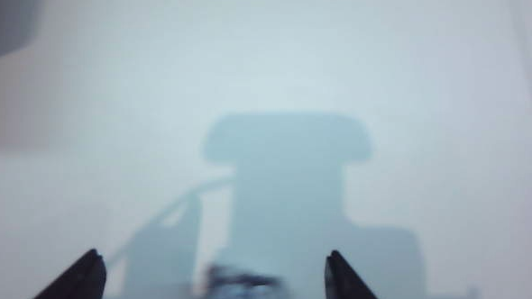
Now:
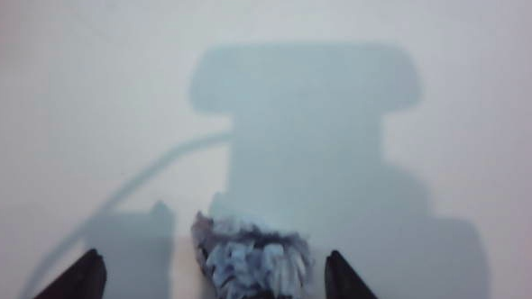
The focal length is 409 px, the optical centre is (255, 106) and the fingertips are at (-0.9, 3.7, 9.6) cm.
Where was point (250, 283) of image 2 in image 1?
out of view
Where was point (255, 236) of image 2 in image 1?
[249, 279]
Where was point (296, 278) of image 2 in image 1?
out of view
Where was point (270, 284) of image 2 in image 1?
out of view
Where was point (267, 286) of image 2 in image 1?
out of view
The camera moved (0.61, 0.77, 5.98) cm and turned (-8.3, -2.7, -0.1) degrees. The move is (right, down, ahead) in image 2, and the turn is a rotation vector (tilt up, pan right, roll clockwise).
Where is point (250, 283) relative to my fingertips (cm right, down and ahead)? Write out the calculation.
Match in image 1: out of view, so can't triangulate
Depth by eye ~ 12.1 cm
Right of the camera = (x - centre x) * depth / focal length = (250 - 255) * 12.1 / 409 = -0.1 cm
Down from the camera = (y - centre y) * depth / focal length = (283 - 106) * 12.1 / 409 = 5.2 cm
Offset = (right, down, depth) - fingertips = (-0.1, 5.2, 12.1) - (-0.9, 3.7, 9.6) = (0.8, 1.5, 2.5) cm
Between the fingers? no
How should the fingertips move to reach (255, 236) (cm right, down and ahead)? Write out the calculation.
Match in image 1: (249, 279)
Lens distortion: small
Without the rotation = (249, 279) rotated by (8.3, 2.7, 0.1) degrees = (268, 213)
Parallax in y = 213 - 236 = -23 px
Pixels from centre = 213 - 106 = 107 px
Depth = (focal length * move down - pixels from centre * move ahead) / parallax = (409 * 0.77 - 107 * 5.98) / (-23) = (314.93 - 639.86) / (-23) = -324.93 / (-23) = 14.1 cm
Right of the camera = (x - centre x) * depth / focal length = (255 - 255) * 14.1 / 409 = 0.0 cm
Down from the camera = (y - centre y) * depth / focal length = (236 - 106) * 14.1 / 409 = 4.5 cm
Offset = (right, down, depth) - fingertips = (0.0, 4.5, 14.1) - (-0.9, 3.7, 9.6) = (0.9, 0.8, 4.5) cm
Between the fingers? no
